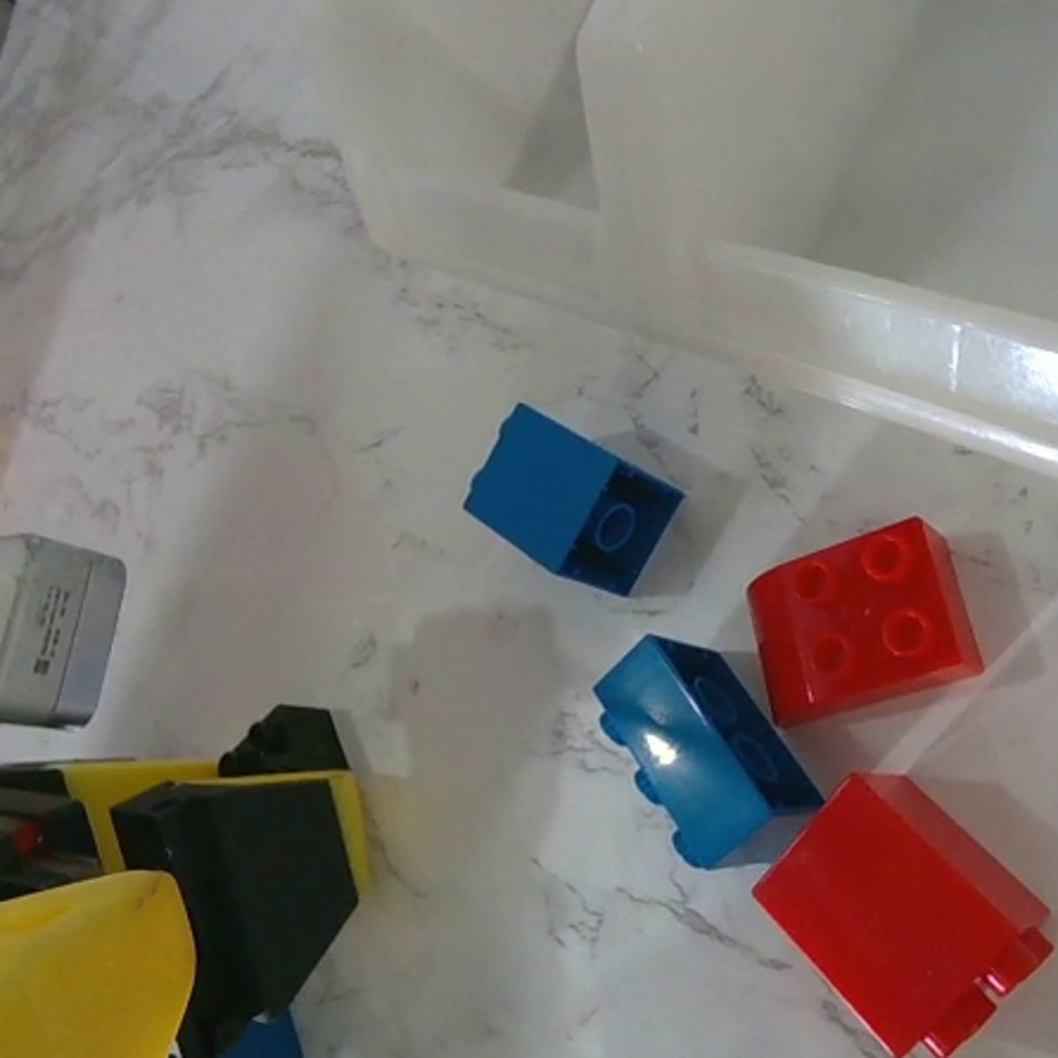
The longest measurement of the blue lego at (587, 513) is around 4.8cm.
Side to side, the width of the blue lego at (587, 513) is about 3.1cm.
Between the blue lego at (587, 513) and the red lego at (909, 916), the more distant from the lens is the blue lego.
